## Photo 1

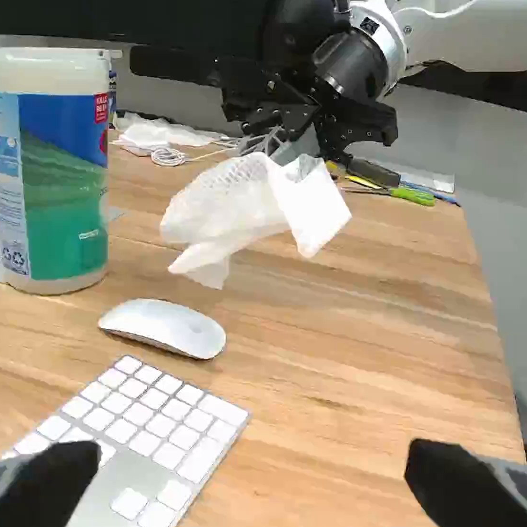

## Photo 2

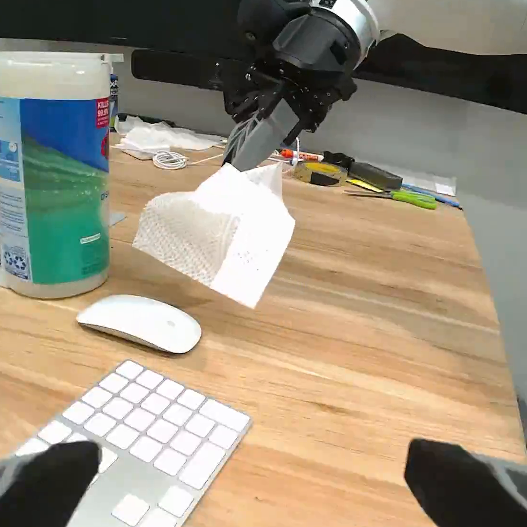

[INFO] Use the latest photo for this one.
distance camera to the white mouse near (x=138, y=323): 15.7 inches
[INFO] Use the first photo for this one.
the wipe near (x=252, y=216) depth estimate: 11.4 inches
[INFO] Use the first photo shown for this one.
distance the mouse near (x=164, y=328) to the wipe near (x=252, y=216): 5.8 inches
